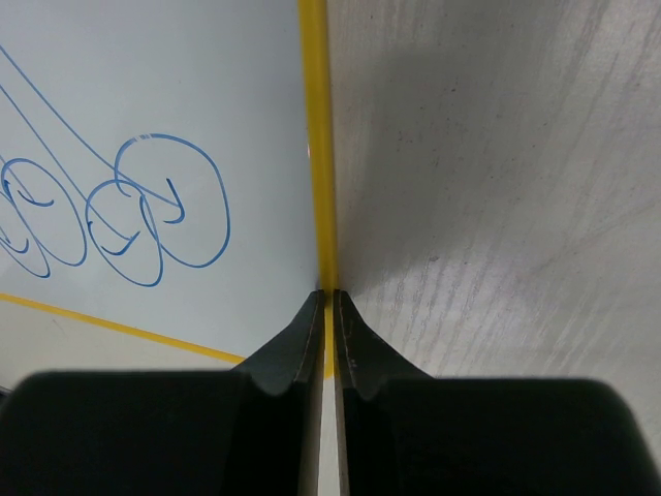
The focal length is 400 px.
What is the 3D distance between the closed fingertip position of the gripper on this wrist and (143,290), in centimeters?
9.8

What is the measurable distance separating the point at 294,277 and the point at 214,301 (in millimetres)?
47

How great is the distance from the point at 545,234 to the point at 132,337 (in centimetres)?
20.9

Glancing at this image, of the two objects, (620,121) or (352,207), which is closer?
(620,121)

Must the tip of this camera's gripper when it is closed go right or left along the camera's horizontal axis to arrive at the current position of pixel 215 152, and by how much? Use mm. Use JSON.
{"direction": "left", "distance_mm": 37}

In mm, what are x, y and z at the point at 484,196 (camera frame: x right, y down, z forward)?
(43, -16, 112)

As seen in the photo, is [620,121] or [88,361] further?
[88,361]

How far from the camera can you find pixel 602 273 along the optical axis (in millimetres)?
114

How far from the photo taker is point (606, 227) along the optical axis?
106 mm

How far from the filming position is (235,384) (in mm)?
39

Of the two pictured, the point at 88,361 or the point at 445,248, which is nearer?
the point at 445,248

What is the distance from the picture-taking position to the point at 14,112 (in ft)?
0.492

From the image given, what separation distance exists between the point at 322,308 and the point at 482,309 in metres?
0.054

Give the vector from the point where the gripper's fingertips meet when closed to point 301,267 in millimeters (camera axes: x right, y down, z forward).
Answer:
(-10, -13, 0)

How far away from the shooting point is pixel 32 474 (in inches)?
1.19

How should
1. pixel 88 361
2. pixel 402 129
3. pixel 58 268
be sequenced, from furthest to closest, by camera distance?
pixel 88 361 > pixel 58 268 > pixel 402 129

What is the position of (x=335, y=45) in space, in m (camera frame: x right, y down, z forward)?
(0.001, -0.053, 0.102)

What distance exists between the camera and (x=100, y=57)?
0.410 feet

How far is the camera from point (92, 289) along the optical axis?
20.5 cm

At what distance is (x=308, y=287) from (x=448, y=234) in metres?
0.058

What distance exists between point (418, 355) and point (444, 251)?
5.2 cm

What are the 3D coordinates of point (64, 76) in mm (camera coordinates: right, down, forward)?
(-89, -59, 133)

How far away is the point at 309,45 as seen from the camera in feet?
0.340

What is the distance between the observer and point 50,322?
9.57 inches

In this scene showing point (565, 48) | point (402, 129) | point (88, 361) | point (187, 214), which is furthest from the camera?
point (88, 361)

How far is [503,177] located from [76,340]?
0.845 feet

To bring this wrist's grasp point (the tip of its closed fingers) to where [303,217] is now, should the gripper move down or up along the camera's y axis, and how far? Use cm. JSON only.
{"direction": "up", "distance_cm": 3.0}
